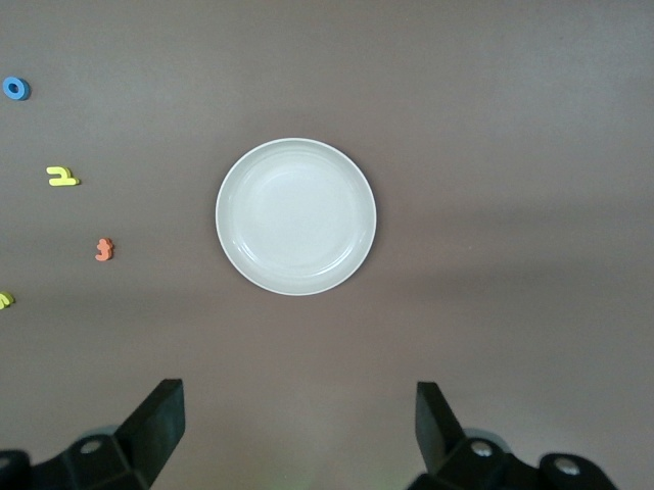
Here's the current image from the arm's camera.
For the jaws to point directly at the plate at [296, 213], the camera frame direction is up.
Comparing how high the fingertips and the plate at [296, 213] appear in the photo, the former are lower.
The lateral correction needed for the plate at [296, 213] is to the left.
